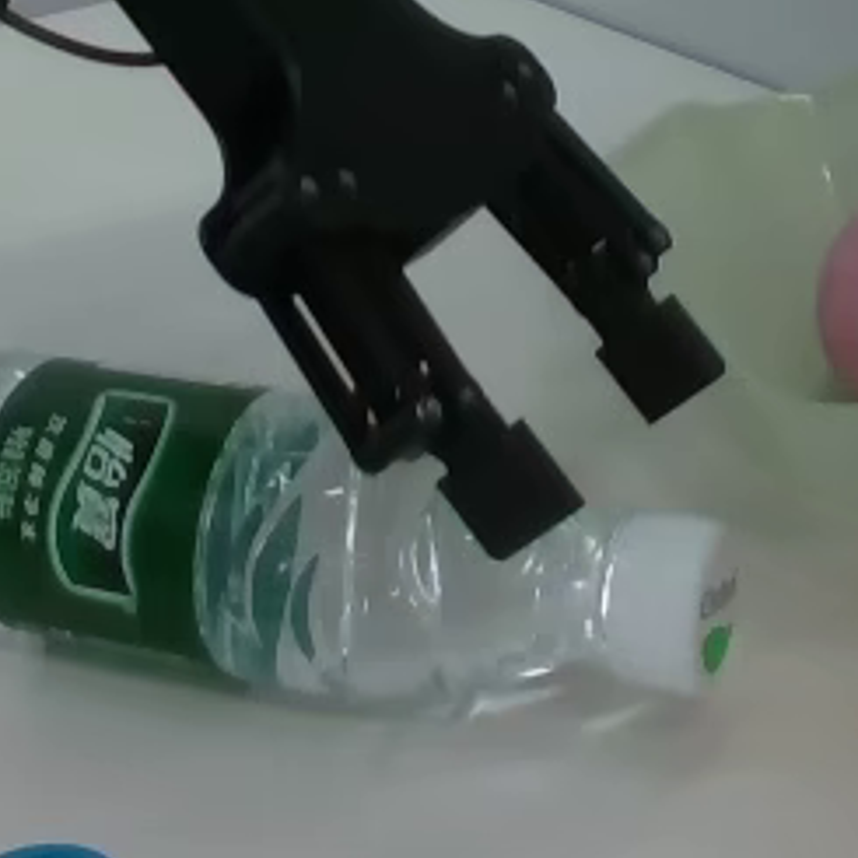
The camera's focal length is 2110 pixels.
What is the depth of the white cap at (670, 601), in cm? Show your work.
True size ≈ 3.2 cm
Edge pixels: (670, 516), (670, 691)
Size in pixels = 691 - 516 = 175 px
Distance = focal length × true size / size in pixels = 2110 × 3.2 / 175 = 38.6 cm
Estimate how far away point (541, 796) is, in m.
0.400
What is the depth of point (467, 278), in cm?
63.2
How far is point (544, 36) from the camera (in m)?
0.846
